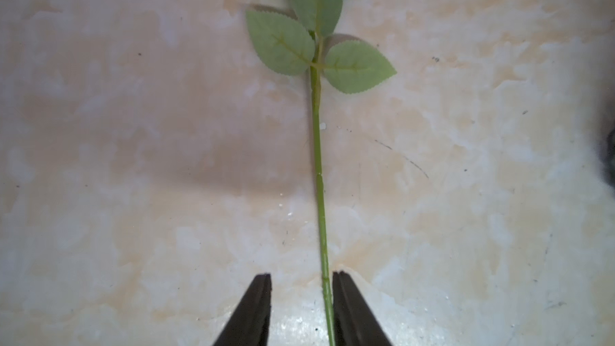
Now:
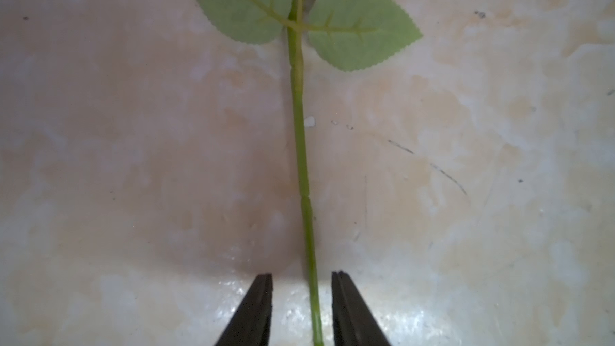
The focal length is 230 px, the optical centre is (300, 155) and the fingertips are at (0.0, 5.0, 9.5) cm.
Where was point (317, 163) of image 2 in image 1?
[327, 154]
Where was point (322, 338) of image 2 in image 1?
[328, 273]
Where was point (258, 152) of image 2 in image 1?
[287, 145]
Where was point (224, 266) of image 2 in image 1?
[262, 222]
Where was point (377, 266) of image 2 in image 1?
[367, 226]
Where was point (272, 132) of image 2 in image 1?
[298, 132]
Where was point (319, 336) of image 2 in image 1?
[326, 273]
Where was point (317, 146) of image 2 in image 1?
[327, 142]
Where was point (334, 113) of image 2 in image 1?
[339, 121]
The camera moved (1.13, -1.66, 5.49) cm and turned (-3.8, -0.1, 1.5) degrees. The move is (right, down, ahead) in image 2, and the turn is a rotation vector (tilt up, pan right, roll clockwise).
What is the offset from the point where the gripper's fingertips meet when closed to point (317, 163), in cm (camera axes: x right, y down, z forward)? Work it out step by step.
Same point in image 1: (327, 154)
Lens distortion: small
Corrected for the turn = (327, 154) rotated by (3.8, 0.1, -1.5) degrees = (327, 138)
Disparity in y = 138 − 163 = -25 px
Pixels from centre = 138 − 155 = -17 px
Depth = (focal length × move down − pixels from centre × move ahead) ÷ disparity = (230 × (-1.66) − (-17) × 5.49) ÷ (-25) = (-381.8 − (-93.33)) ÷ (-25) = -288.47 ÷ (-25) = 11.5 cm
Right of the camera = (x − centre x) × depth ÷ focal length = (317 − 300) × 11.5 ÷ 230 = 0.8 cm
Down from the camera = (y − centre y) × depth ÷ focal length = (163 − 155) × 11.5 ÷ 230 = 0.4 cm
Offset = (right, down, depth) − fingertips = (0.8, 0.4, 11.5) − (0.0, 5.0, 9.5) = (0.8, -4.6, 2.0) cm
Would closing now pinch that exact spot? no
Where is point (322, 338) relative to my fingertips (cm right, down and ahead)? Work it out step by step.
Same point in image 1: (328, 273)
Lens distortion: small
Corrected for the turn = (328, 273) rotated by (3.8, 0.1, -1.5) degrees = (330, 254)
Disparity in y = 254 − 338 = -84 px
Pixels from centre = 254 − 155 = 99 px
Depth = (focal length × move down − pixels from centre × move ahead) ÷ disparity = (230 × (-1.66) − 99 × 5.49) ÷ (-84) = (-381.8 − 543.51) ÷ (-84) = -925.31 ÷ (-84) = 11.0 cm
Right of the camera ≈ 1.1 cm
Down from the camera ≈ 8.2 cm
Offset = (right, down, depth) − fingertips = (1.1, 8.2, 11.0) − (0.0, 5.0, 9.5) = (1.1, 3.2, 1.5) cm
Would closing now pinch that exact spot? no
